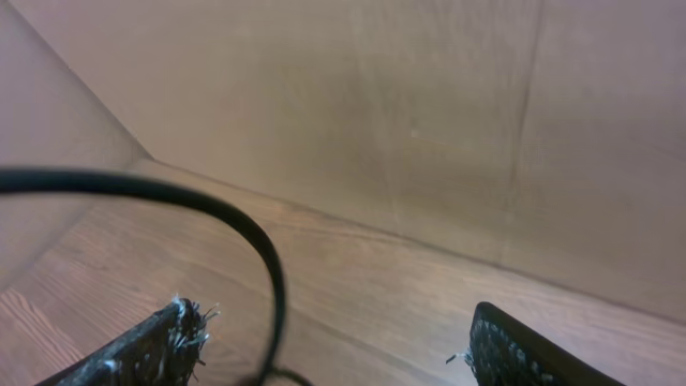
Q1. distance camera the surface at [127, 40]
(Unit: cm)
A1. Depth: 49.9 centimetres.

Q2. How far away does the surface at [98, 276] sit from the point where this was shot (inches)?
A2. I'd say 26.7 inches.

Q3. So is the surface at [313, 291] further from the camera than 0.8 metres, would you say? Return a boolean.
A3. False

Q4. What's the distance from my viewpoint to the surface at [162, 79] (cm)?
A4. The surface at [162, 79] sits about 53.9 centimetres away.

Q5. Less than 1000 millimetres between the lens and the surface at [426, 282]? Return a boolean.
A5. True

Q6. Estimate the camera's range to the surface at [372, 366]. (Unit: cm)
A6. The surface at [372, 366] sits about 43.7 centimetres away.

